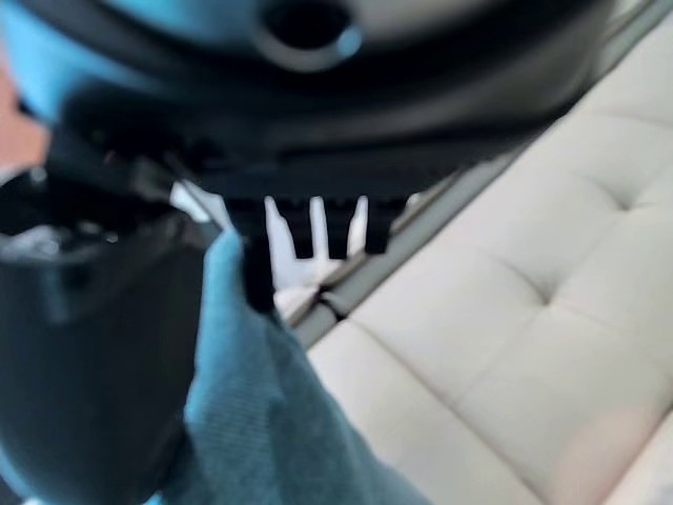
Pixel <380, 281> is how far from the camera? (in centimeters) Approx. 44.7cm
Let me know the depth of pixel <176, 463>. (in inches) Approx. 3.5in
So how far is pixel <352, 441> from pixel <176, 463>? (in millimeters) Approx. 57mm
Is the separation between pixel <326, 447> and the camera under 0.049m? No
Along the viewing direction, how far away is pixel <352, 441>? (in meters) Approx. 0.113m
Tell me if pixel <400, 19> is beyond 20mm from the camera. Yes
